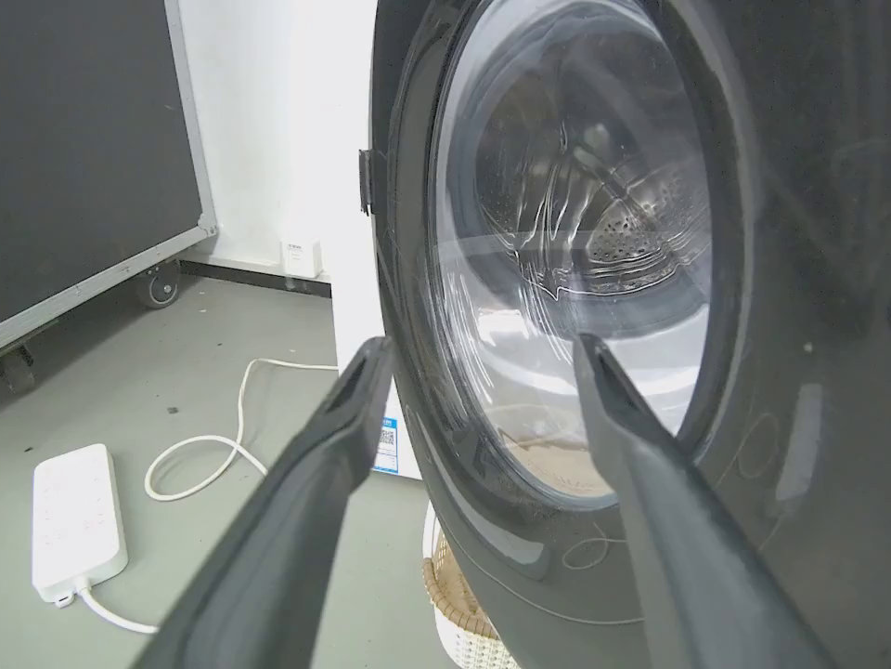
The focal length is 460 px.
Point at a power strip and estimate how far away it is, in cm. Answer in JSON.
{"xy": [79, 546], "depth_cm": 55.3}
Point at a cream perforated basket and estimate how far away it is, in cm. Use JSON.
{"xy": [475, 649], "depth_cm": 43.6}
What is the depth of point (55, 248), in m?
0.788
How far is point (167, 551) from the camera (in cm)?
59.0
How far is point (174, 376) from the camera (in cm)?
90.3
